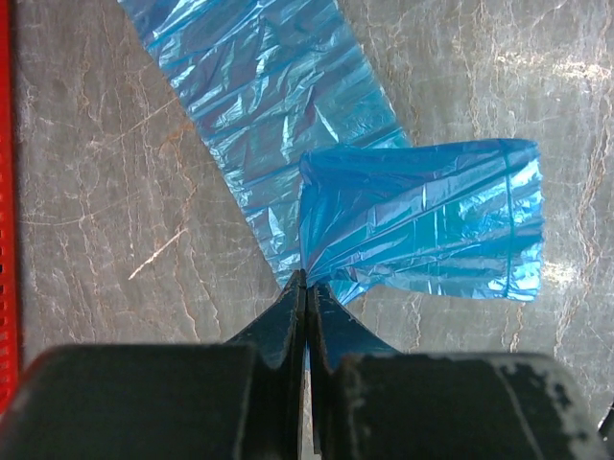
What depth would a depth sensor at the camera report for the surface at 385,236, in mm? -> 146 millimeters
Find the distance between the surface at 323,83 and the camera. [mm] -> 219 millimeters
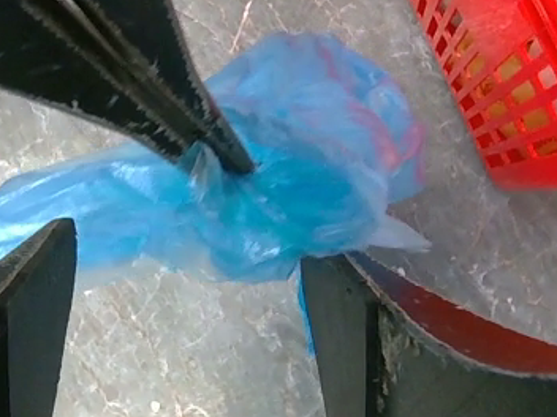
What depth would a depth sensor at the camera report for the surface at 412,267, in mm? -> 466 millimeters
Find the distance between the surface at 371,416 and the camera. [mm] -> 97 millimeters
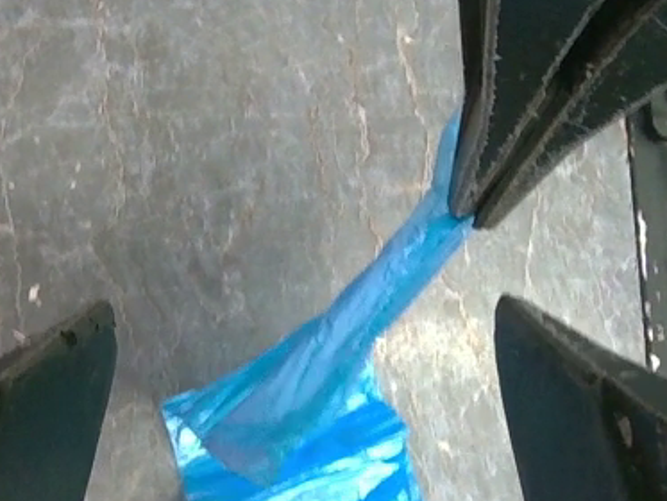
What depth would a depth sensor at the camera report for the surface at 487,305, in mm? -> 413 millimeters
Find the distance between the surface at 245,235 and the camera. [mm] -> 398 millimeters
